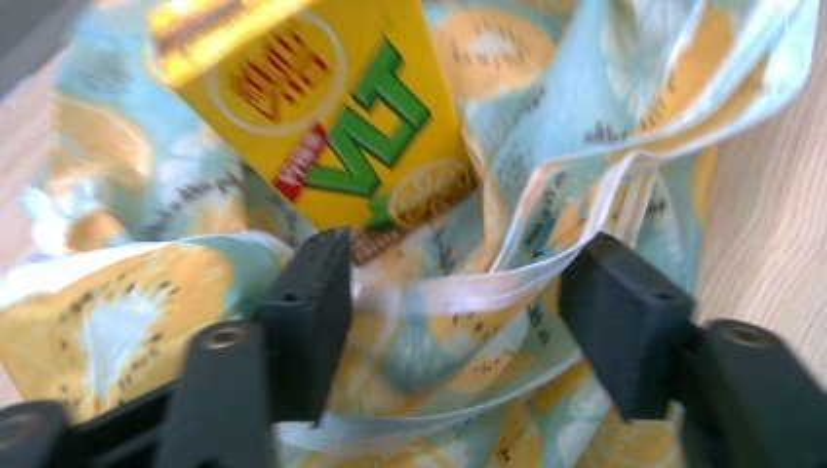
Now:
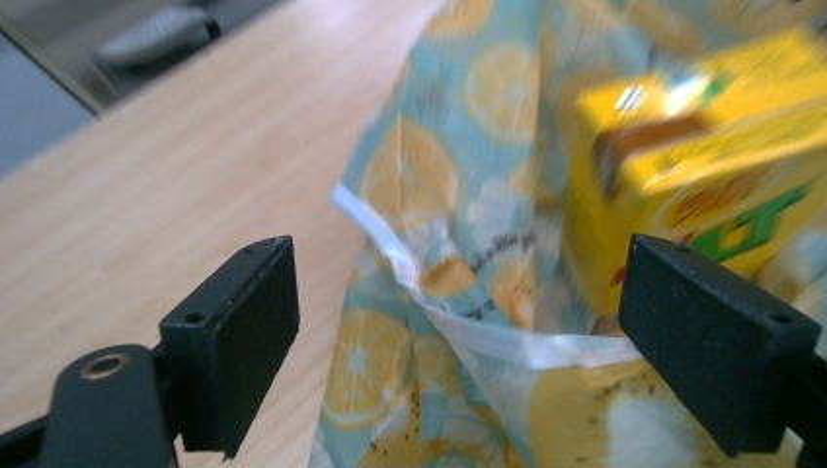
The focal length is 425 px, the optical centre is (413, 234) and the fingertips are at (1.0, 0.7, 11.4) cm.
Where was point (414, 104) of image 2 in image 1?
[79, 80]
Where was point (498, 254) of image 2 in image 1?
[190, 203]
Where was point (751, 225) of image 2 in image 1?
[384, 101]
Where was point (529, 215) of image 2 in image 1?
[226, 160]
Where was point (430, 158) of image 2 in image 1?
[109, 130]
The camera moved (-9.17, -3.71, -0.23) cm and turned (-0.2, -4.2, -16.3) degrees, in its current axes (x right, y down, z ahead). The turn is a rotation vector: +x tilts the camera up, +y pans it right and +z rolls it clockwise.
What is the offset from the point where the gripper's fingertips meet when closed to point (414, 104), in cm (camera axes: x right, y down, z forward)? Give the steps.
Match in image 1: (79, 80)
Lens distortion: small
Without the rotation = (79, 80) rotated by (0.2, 4.2, 16.3) degrees = (179, 7)
Disparity in x = 179 - 414 = -235 px
Pixels from centre = 179 - 413 = -234 px
Depth = (focal length * move right - pixels from centre * move ahead) / disparity = (425 * (-9.17) - (-234) * (-0.23)) / (-235) = (-3897.25 - 53.82) / (-235) = -3951.07 / (-235) = 16.8 cm
Right of the camera = (x - centre x) * depth / focal length = (414 - 413) * 16.8 / 425 = 0.0 cm
Down from the camera = (y - centre y) * depth / focal length = (104 - 234) * 16.8 / 425 = -5.1 cm
From the fingertips = (right, down, depth) - fingertips = (0.0, -5.1, 16.8) - (1.0, 0.7, 11.4) = (-1.0, -5.8, 5.4) cm
Would the fingertips close on that exact spot? no
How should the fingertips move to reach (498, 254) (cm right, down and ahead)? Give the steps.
Match in image 1: (190, 203)
Lens distortion: small
Without the rotation = (190, 203) rotated by (0.2, 4.2, 16.3) degrees = (245, 148)
Disparity in x = 245 - 498 = -253 px
Pixels from centre = 245 - 413 = -168 px
Depth = (focal length * move right - pixels from centre * move ahead) / disparity = (425 * (-9.17) - (-168) * (-0.23)) / (-253) = (-3897.25 - 38.64) / (-253) = -3935.89 / (-253) = 15.6 cm
Right of the camera = (x - centre x) * depth / focal length = (498 - 413) * 15.6 / 425 = 3.1 cm
Down from the camera = (y - centre y) * depth / focal length = (254 - 234) * 15.6 / 425 = 0.7 cm
From the fingertips = (right, down, depth) - fingertips = (3.1, 0.7, 15.6) - (1.0, 0.7, 11.4) = (2.1, 0.0, 4.2) cm
Would the fingertips close on that exact spot? no
